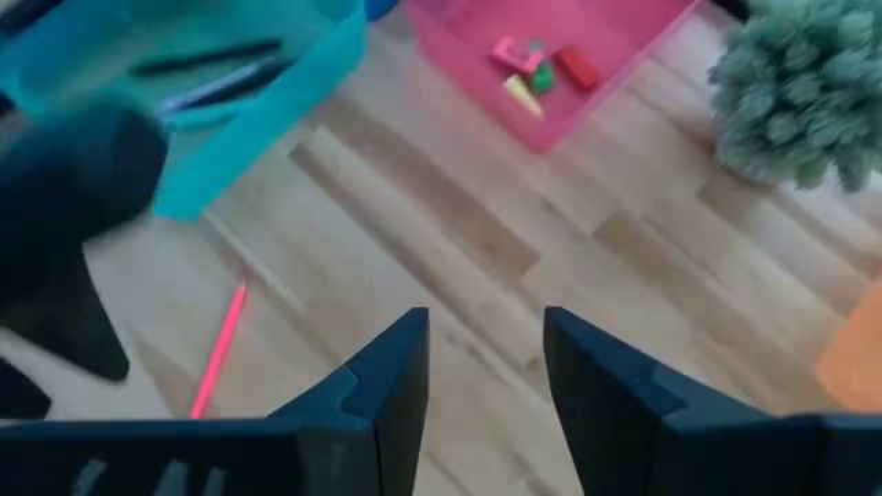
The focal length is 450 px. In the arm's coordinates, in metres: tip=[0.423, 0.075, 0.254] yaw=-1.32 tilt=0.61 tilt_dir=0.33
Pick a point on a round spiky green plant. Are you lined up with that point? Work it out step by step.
Round spiky green plant: pixel (797, 70)
Spot straight below the gripper: (480, 351)
Error right in the picture ≈ 0.218 m
Error up in the picture ≈ 0.187 m
Picture right, in the arm's axes = (cos(yaw), sin(yaw)) = (cos(-1.32), sin(-1.32)) = (0.248, -0.969)
Picture up, in the arm's axes = (-sin(yaw), cos(yaw)) = (0.969, 0.248)
Move = error right * picture right + error up * picture up = 0.218 * (0.248, -0.969) + 0.187 * (0.969, 0.248) = (0.235, -0.165) m
Goal = tip + move = (0.423, 0.075) + (0.235, -0.165) = (0.658, -0.090) m
Distance to move = sqrt(0.235^2 + (-0.165)^2) = 0.287 m
Lined up (within 0.02 m)? 0.287 >= 0.02, so no
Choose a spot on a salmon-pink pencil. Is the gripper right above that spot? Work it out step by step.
Salmon-pink pencil: pixel (230, 321)
Spot straight below the gripper: (480, 351)
Error right in the picture ≈ -0.207 m
Error up in the picture ≈ 0.022 m
Picture right, in the arm's axes = (cos(yaw), sin(yaw)) = (cos(-1.32), sin(-1.32)) = (0.248, -0.969)
Picture up, in the arm's axes = (-sin(yaw), cos(yaw)) = (0.969, 0.248)
Move = error right * picture right + error up * picture up = -0.207 * (0.248, -0.969) + 0.022 * (0.969, 0.248) = (-0.030, 0.206) m
Goal = tip + move = (0.423, 0.075) + (-0.030, 0.206) = (0.393, 0.281) m
Distance to move = sqrt((-0.030)^2 + 0.206^2) = 0.208 m
Lined up (within 0.02 m)? 0.208 >= 0.02, so no
